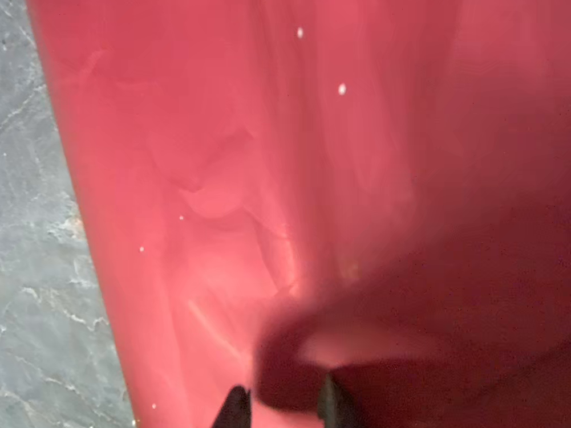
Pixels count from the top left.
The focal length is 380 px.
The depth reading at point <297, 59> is 0.076 metres.
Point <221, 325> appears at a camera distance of 0.114 metres.
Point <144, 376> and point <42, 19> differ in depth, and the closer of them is point <42, 19>.
